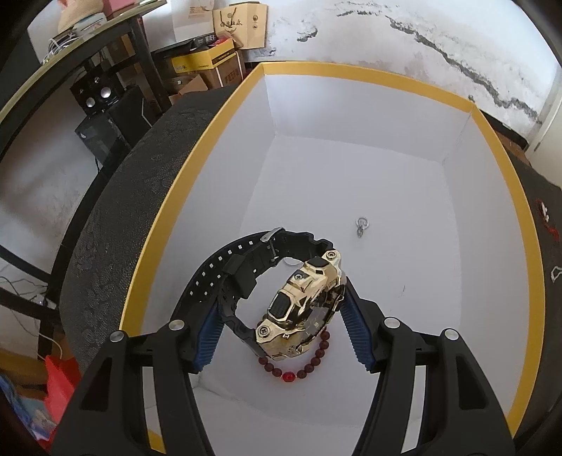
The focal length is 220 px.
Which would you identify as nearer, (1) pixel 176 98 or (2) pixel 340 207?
(2) pixel 340 207

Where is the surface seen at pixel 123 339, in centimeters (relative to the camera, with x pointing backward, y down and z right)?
(-5.8, 4.3, -6.1)

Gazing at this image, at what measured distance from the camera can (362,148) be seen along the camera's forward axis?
24.3 cm

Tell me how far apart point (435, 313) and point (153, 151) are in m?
0.428

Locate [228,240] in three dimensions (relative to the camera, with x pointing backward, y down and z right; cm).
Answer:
(-17.9, 1.1, -4.5)

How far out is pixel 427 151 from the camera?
21.5 centimetres

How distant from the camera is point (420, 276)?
16.9cm

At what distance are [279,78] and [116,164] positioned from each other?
1065 millimetres

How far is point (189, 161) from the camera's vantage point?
0.358 feet

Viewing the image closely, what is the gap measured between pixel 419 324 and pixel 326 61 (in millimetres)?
1555

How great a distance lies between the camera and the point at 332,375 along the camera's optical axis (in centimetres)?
14.0

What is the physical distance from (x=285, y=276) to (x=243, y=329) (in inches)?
4.21

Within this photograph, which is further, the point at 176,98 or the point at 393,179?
the point at 176,98

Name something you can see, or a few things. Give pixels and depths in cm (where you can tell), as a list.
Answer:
- yellow-rimmed box (369,75): 16.1 cm
- red bead bracelet (299,365)
- watch (299,316): 7.6 cm
- small ring (362,226)

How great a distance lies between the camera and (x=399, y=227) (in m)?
0.194

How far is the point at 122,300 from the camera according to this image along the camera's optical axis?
0.184m

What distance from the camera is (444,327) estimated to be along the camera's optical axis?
143 mm

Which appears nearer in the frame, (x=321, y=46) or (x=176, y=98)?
(x=176, y=98)
